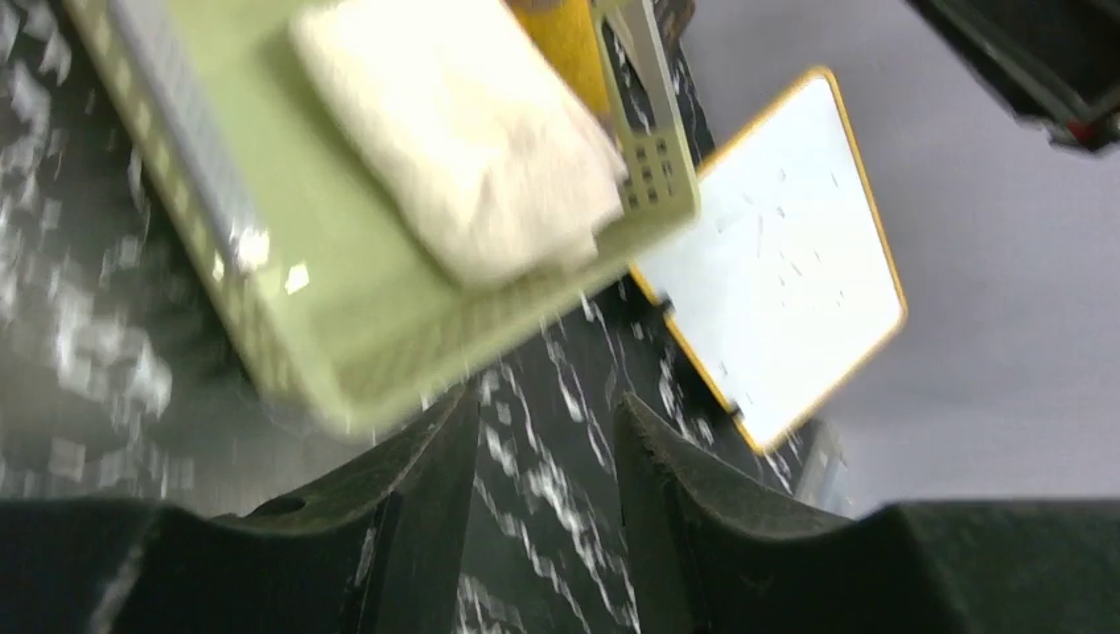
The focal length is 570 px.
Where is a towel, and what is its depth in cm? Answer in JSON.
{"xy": [488, 151], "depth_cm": 27.8}
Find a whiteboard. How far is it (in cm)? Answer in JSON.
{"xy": [775, 278], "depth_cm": 47.7}
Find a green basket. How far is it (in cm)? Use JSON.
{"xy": [359, 333], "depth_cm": 27.7}
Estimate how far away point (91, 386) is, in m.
0.201
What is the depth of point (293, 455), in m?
0.253
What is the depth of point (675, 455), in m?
0.094
